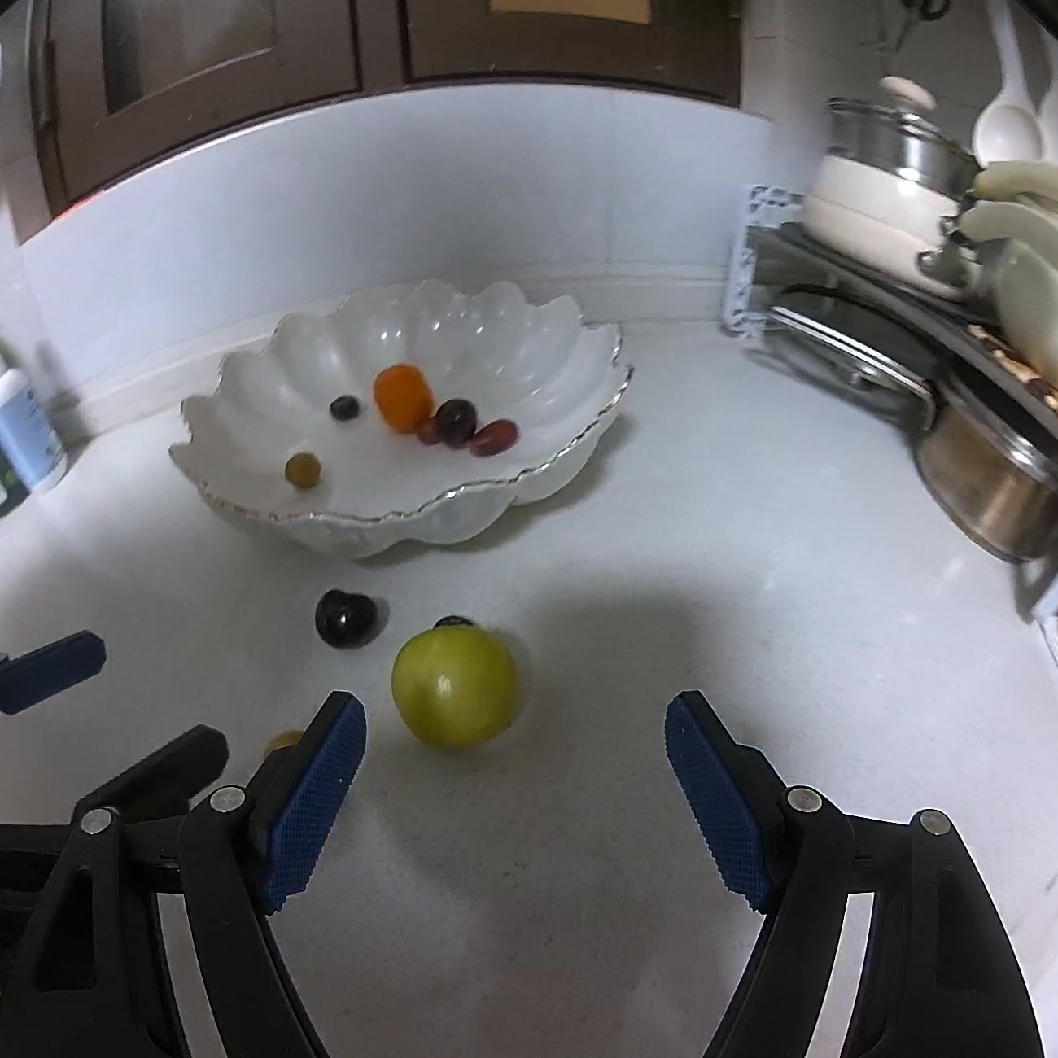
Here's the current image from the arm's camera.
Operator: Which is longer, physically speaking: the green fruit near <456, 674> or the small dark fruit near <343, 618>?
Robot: green fruit
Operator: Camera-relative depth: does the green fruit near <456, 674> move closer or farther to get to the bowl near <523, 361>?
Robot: farther
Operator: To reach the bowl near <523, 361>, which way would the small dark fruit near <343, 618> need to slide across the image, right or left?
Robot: right
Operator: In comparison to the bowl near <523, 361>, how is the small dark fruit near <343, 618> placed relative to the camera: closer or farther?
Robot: closer
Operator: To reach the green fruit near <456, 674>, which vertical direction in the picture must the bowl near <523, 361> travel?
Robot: down
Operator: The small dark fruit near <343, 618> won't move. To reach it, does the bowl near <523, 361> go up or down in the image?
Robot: down
